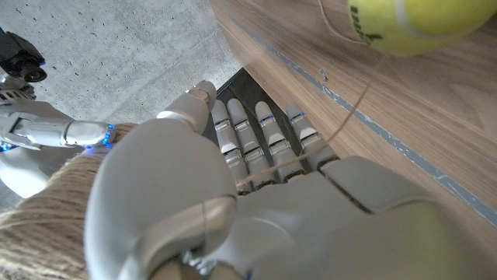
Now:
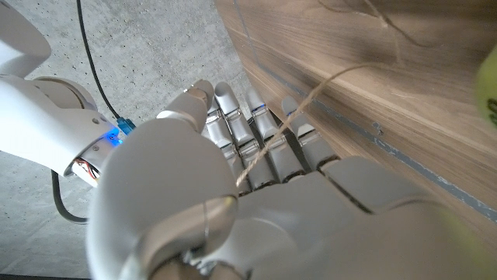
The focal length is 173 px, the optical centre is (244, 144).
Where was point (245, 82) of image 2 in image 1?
[221, 41]
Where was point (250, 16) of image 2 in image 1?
out of view
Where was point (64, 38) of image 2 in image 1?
out of view
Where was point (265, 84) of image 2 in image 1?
[239, 41]
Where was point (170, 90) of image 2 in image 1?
[138, 45]
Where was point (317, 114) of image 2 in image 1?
[281, 69]
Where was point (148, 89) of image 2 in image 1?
[113, 43]
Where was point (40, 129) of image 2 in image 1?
out of view
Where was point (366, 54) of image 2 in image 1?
out of view
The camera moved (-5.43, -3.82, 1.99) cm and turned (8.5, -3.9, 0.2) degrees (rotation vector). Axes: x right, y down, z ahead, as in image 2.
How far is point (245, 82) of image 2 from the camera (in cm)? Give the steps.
In image 1: (221, 41)
Lens distortion: small, but non-square pixels can throw off triangulation
Estimated depth ≈ 84.0 cm
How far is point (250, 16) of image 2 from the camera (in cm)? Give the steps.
In image 1: out of view, so can't triangulate
Estimated depth ≈ 43.0 cm
